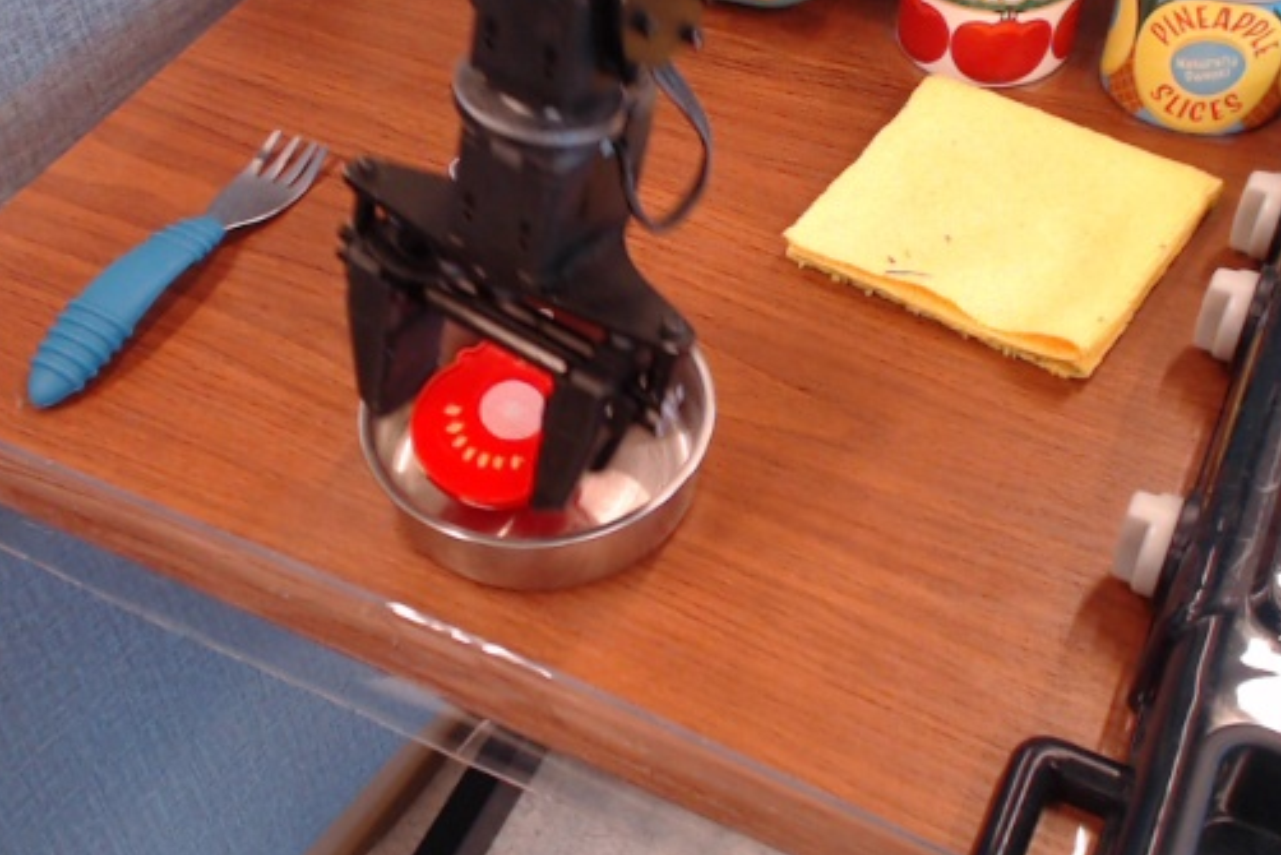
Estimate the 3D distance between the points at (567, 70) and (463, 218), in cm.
5.5
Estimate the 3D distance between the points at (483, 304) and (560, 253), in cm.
3.1
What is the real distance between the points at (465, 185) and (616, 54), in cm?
5.3
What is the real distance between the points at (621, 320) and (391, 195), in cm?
7.0
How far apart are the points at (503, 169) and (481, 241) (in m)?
0.023
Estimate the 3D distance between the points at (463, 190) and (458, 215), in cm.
0.8
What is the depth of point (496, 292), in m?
0.397
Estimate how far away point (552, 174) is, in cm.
35.7
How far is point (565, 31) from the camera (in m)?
0.335
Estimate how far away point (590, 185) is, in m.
0.375
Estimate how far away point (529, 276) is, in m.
0.375
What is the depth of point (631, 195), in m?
0.400
